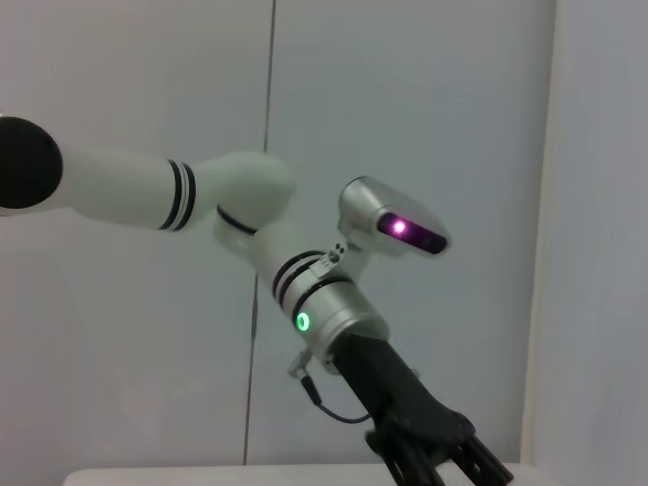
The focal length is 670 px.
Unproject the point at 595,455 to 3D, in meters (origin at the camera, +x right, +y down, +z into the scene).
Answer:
(0.304, 0.239, 0.750)

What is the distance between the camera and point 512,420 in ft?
2.93

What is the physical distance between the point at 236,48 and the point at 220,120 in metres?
0.08

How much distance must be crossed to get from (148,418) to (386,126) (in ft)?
1.44

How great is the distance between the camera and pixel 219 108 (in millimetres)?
754

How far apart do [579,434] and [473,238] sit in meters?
0.26

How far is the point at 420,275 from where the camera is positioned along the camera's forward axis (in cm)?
84.1

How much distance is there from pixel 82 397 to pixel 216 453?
165 mm

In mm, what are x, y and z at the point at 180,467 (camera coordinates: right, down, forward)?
(-163, 257, 767)

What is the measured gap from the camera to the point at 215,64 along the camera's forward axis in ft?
2.46

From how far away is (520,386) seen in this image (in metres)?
0.89

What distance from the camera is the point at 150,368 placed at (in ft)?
2.50

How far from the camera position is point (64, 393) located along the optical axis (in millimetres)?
739

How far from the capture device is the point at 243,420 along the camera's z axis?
31.22 inches

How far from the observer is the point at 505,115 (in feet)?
2.79

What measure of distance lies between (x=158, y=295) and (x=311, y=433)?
25.1 cm

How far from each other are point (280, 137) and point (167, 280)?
0.21 m

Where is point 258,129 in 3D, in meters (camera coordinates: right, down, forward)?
(-0.075, -0.129, 0.768)
